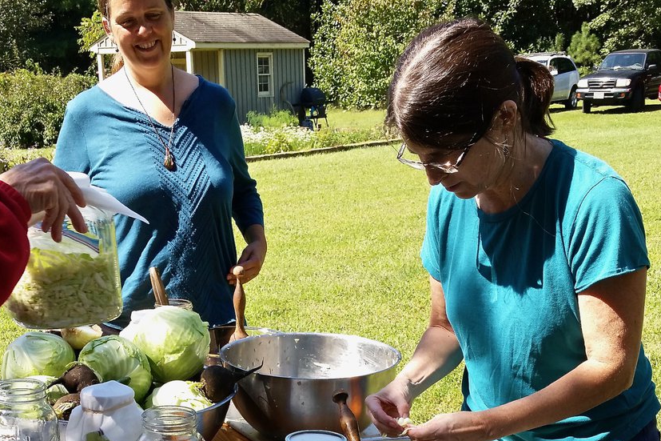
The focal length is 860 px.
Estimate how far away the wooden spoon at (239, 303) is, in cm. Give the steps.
Edge pixels: (241, 265), (238, 339)
Actual size across the line of sight: about 24.9 cm
Apparent size = sqrt((241 - 238)^2 + (339 - 265)^2) = 74 px
Depth = focal length * actual size / apparent size = 860 * 24.9 / 74 = 289.4 cm
